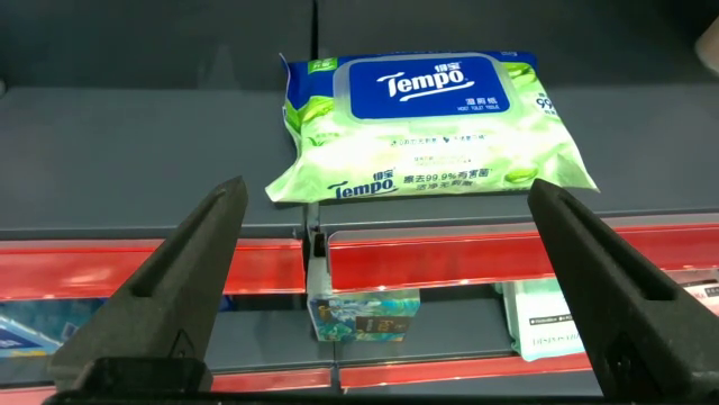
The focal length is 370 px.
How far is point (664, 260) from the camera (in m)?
0.253
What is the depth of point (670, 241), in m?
0.245
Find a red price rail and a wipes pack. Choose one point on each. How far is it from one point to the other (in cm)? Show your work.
Red price rail: pixel (51, 269), depth: about 22.7 cm
Wipes pack: pixel (416, 124), depth: about 21.8 cm
Offset across the image: about 24.2 cm
Depth offset = 22.7 - 21.8 = 0.9 cm
Straight-line distance = sqrt(offset across the image^2 + depth offset^2) = sqrt(24.2^2 + 0.9^2) = 24.2 cm
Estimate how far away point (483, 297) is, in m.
0.634
